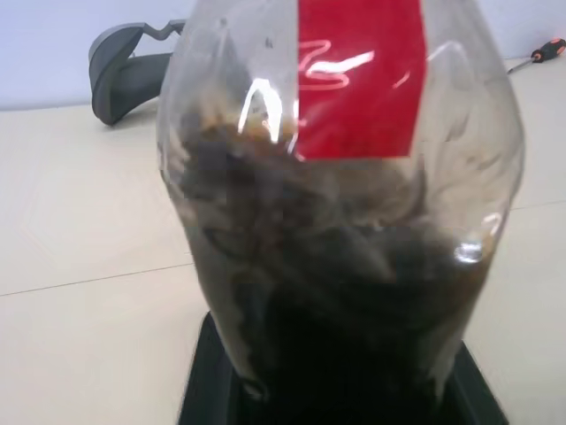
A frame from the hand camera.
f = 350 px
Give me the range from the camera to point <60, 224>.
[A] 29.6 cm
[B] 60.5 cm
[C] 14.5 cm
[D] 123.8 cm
A
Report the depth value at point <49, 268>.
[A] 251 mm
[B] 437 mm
A
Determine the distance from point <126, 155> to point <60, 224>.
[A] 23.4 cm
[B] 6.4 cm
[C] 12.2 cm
C
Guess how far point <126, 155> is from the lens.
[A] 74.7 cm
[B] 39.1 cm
B
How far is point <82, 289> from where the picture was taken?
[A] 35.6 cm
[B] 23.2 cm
B
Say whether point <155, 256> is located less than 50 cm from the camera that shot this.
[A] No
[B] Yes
B
